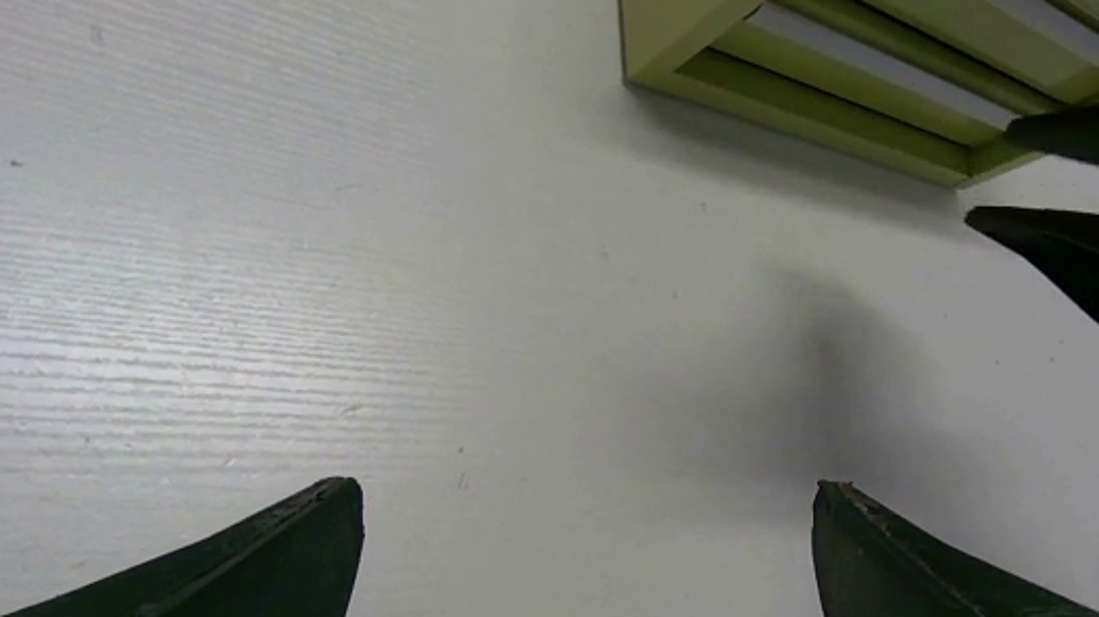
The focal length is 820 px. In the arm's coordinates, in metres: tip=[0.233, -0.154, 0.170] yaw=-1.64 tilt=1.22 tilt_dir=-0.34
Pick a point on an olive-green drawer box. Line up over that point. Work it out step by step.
Olive-green drawer box: at (881, 28)
Going straight down, the gripper lands at: (316, 545)
Gap right in the picture ≈ 0.202 m
Gap up in the picture ≈ 0.238 m
Picture right, in the arm's axes = (cos(yaw), sin(yaw)) = (cos(-1.64), sin(-1.64)) = (-0.069, -0.998)
Picture up, in the arm's axes = (-sin(yaw), cos(yaw)) = (0.998, -0.069)
Move = gap right · picture right + gap up · picture up = 0.202 · (-0.069, -0.998) + 0.238 · (0.998, -0.069) = (0.224, -0.218) m
Goal = tip + move = (0.233, -0.154) + (0.224, -0.218) = (0.457, -0.372) m
Length of the move = √(0.224² + (-0.218)²) = 0.313 m
Lined up to begin with (within 0.02 m)? 0.313 ≥ 0.02, so no
